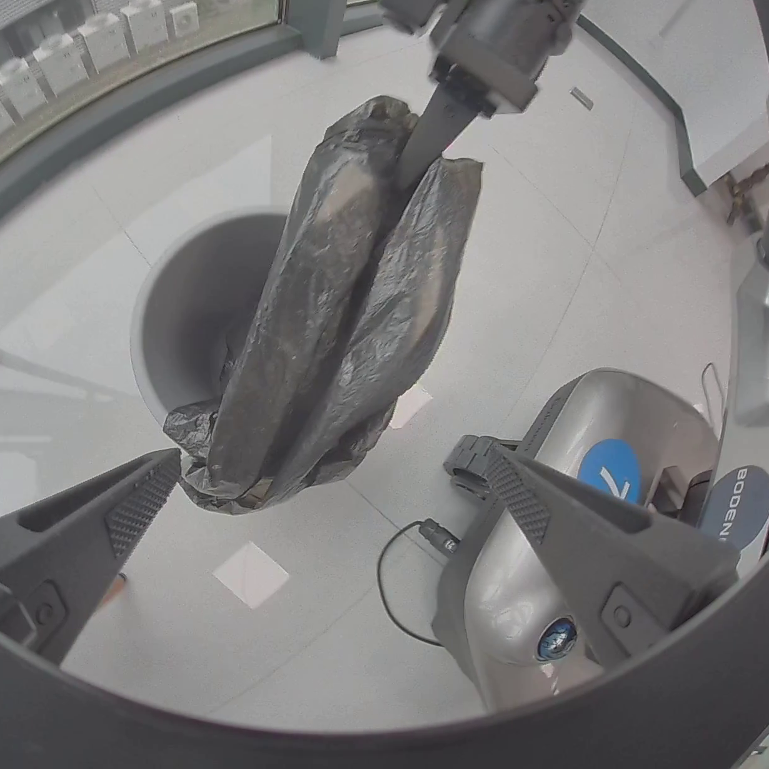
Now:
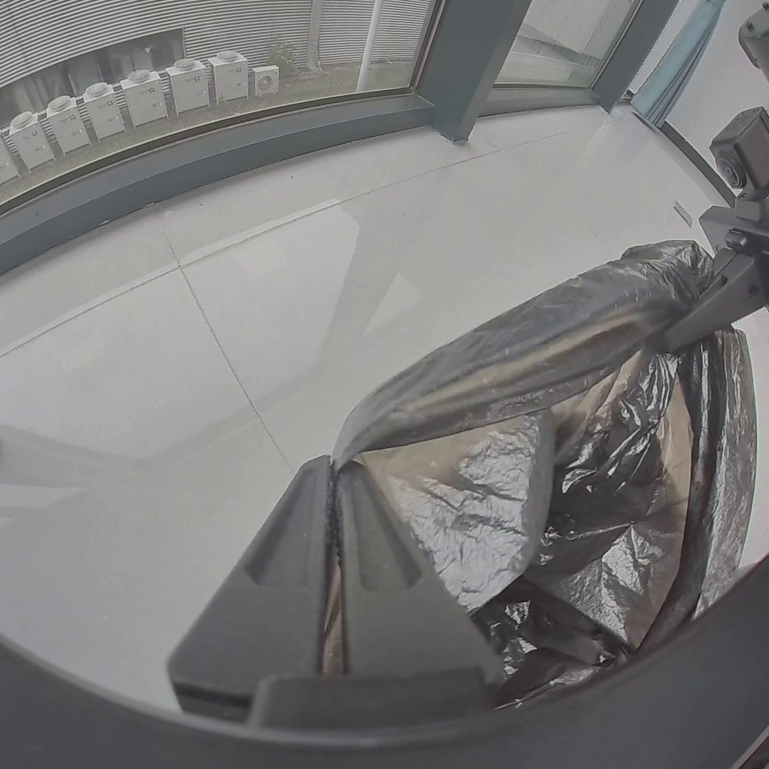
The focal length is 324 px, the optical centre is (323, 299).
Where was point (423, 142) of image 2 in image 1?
[297, 64]
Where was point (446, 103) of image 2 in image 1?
[309, 28]
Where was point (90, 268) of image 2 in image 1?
[40, 216]
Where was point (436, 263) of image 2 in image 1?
[292, 160]
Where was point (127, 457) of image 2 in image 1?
[83, 328]
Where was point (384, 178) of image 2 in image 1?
[252, 102]
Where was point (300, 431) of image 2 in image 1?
hidden
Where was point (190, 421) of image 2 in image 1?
[120, 295]
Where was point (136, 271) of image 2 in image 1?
[72, 209]
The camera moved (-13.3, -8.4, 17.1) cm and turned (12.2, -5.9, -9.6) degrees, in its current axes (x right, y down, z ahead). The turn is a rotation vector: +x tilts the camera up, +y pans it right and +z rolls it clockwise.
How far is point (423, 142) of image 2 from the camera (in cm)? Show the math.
Match in image 1: (297, 64)
Lens distortion: too large to triangulate
Depth by eye ≈ 64.5 cm
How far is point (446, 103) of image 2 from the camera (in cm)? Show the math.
Match in image 1: (309, 28)
Lens distortion: too large to triangulate
Depth by eye ≈ 63.3 cm
